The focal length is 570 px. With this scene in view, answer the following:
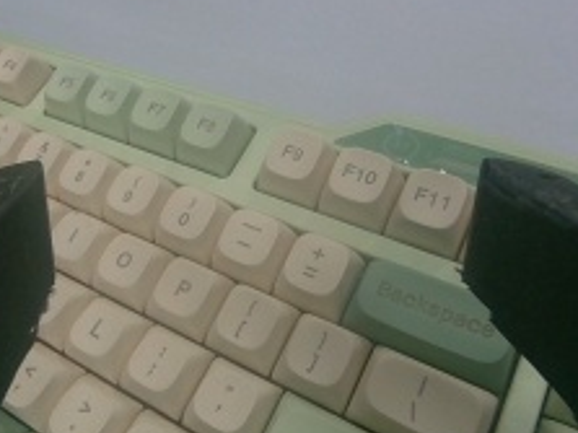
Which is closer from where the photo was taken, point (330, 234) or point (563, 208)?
point (563, 208)

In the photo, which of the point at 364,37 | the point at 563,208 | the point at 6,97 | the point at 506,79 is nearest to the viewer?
the point at 563,208

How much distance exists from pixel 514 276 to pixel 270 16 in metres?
0.192

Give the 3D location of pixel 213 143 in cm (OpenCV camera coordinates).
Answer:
(-2.2, -2.1, 15.9)

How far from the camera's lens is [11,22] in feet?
0.887

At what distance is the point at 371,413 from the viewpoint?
12.3cm

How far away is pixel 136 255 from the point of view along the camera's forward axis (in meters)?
0.148

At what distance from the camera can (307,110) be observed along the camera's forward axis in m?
0.215

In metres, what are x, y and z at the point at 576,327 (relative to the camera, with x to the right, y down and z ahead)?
(0.037, 0.014, 0.078)

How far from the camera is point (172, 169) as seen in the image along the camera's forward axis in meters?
0.167

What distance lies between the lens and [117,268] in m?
0.147

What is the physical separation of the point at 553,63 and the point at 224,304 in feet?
0.513

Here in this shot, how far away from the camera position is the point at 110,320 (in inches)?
5.50

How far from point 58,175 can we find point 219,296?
67mm

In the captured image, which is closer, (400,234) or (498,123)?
(400,234)

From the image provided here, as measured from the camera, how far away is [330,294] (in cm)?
13.5

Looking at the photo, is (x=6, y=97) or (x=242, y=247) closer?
(x=242, y=247)

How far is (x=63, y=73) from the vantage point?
18.3cm

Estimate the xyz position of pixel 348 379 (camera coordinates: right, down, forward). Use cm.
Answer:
(1.3, 3.6, 12.8)

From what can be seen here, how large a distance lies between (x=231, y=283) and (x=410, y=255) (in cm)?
4.5

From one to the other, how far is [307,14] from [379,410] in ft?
0.591

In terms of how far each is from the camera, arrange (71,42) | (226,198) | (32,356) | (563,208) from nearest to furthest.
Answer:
(563,208) < (32,356) < (226,198) < (71,42)

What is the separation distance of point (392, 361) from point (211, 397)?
0.041 m
